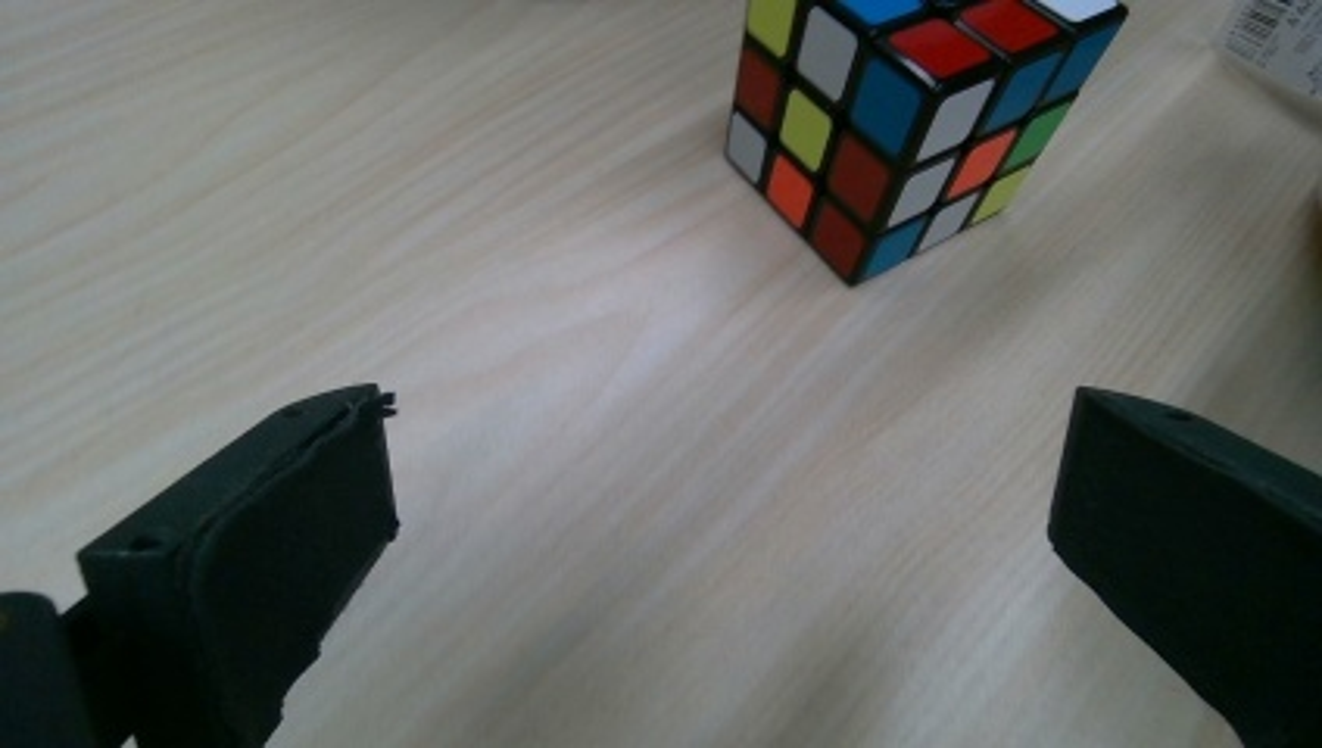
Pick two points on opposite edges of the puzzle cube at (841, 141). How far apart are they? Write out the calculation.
Real size ~ 7.7 cm
Opposite edges: (728, 141), (1046, 141)
Size in the image = 1046 - 728 = 318 px
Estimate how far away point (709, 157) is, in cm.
19.2
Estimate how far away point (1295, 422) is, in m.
0.15
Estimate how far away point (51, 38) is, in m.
0.21
